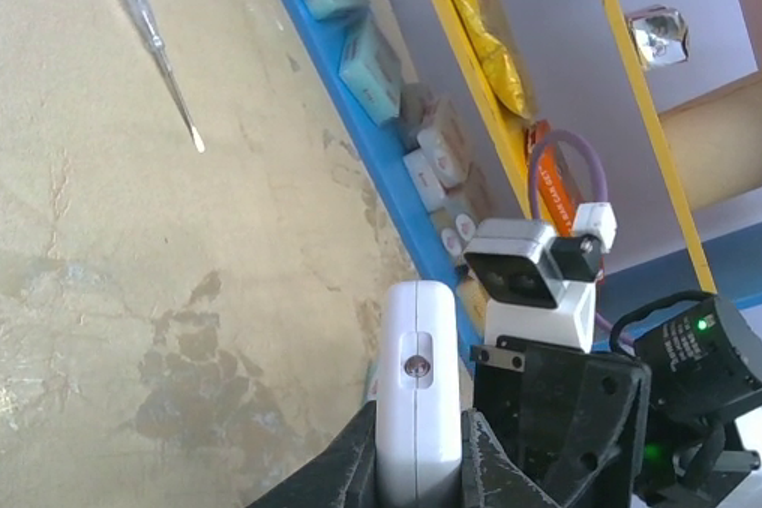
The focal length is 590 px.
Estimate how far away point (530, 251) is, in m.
0.259
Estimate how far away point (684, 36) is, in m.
0.517
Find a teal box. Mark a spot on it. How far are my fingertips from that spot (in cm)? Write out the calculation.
Where the fingertips would meet: at (425, 422), depth ≈ 14.8 cm
Teal box: at (369, 72), depth ≈ 58.1 cm
Ahead = object depth − fingertip depth = 58.1 − 14.8 = 43.3 cm
Right of the fingertips ≈ -8.0 cm
Down from the fingertips ≈ -27.7 cm
Straight-line distance = √(ahead² + right² + down²) = √(43.3² + (-8.0)² + (-27.7)²) = 52.0 cm
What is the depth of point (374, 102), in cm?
60.0
